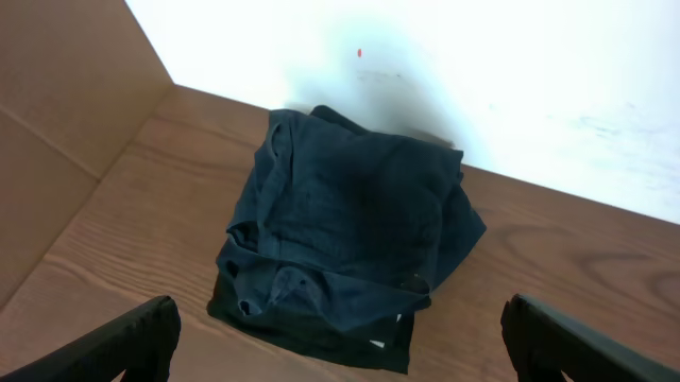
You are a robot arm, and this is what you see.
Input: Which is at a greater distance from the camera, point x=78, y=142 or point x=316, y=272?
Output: point x=78, y=142
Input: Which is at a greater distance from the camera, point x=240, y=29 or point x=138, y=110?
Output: point x=138, y=110
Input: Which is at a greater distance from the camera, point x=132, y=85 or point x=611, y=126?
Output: point x=132, y=85
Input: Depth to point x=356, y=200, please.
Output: around 41.3 centimetres
